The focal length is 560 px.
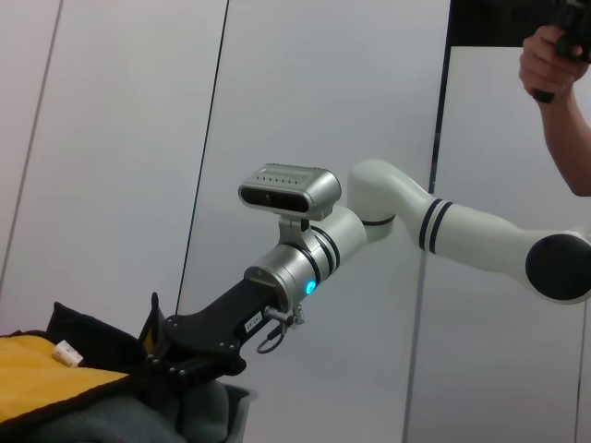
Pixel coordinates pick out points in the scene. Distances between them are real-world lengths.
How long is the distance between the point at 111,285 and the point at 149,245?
3.79 inches

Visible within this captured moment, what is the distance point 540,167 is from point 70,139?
3.282ft

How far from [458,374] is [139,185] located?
0.823 m

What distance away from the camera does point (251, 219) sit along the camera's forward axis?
88.2cm

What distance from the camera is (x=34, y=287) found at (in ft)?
2.058

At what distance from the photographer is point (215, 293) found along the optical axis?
0.887 meters

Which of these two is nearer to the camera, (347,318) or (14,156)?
(14,156)

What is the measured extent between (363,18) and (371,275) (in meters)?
0.397

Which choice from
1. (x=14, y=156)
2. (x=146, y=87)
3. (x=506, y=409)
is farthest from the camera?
(x=506, y=409)

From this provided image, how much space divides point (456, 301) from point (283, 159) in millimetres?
591

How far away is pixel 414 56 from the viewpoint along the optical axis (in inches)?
33.75

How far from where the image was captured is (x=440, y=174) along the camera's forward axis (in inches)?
50.26

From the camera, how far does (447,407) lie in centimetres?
122.6

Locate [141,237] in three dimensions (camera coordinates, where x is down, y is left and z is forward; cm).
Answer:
(2.0, 21.4, 81.7)

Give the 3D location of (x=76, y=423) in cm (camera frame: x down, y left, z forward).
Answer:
(11.9, 12.7, 34.0)

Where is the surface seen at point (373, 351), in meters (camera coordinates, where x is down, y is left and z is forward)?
(0.192, -0.127, 0.851)

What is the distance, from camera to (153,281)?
0.866m

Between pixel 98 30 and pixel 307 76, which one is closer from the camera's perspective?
pixel 98 30

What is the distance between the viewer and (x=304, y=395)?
0.863 m

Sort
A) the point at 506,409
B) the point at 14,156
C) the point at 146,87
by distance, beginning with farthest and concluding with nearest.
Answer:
the point at 506,409
the point at 146,87
the point at 14,156

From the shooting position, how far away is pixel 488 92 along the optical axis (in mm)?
1278

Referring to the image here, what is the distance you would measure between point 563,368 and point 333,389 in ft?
2.028

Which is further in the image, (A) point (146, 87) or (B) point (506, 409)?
(B) point (506, 409)
